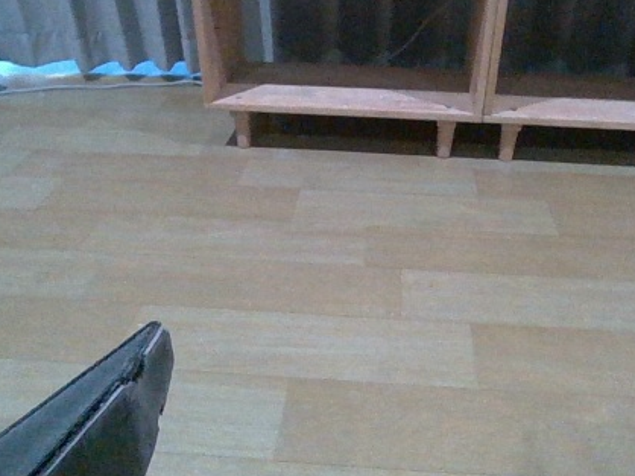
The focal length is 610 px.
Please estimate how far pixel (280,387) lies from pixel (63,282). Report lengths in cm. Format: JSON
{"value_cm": 41.2}
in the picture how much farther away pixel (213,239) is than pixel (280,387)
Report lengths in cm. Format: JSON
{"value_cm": 27.9}
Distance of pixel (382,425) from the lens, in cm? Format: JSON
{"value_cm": 72.8}
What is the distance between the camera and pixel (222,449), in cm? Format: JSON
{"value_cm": 70.5}
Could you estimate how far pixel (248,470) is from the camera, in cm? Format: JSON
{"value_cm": 68.3}
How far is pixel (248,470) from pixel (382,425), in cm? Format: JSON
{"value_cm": 16.4}
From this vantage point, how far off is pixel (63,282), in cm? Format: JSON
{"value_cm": 96.5}
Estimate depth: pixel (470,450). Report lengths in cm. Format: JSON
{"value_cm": 69.4}
